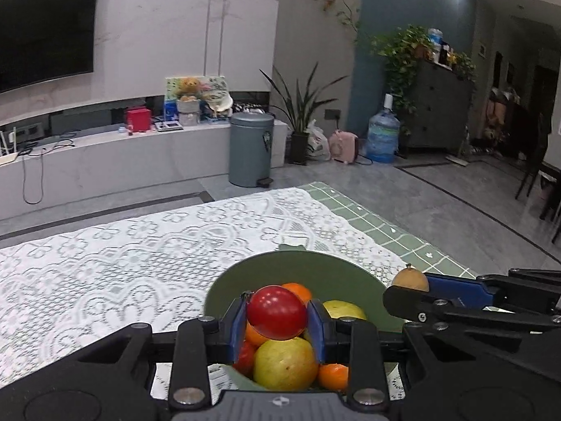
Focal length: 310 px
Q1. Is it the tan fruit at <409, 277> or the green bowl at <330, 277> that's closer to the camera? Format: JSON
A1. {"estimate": "tan fruit"}

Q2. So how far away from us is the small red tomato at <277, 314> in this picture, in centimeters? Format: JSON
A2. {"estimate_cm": 14.1}

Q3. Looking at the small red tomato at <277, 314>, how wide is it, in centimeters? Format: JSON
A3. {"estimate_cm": 3.0}

